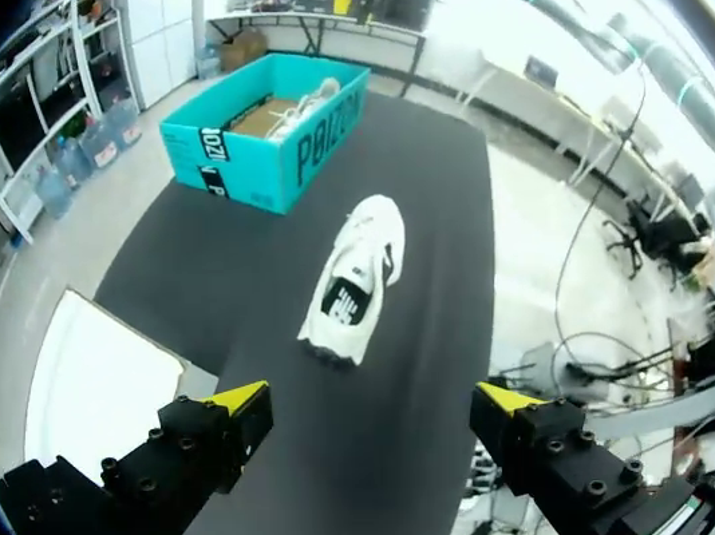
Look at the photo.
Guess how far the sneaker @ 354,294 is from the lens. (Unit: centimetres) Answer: The depth of the sneaker @ 354,294 is 38.9 centimeters.
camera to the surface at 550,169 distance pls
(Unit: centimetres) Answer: From the viewpoint of this photo, the surface at 550,169 is 232.2 centimeters away.
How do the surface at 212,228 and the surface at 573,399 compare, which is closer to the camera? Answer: Of the surface at 212,228 and the surface at 573,399, the one in front from the camera's view is the surface at 212,228.
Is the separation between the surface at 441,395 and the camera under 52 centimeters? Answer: yep
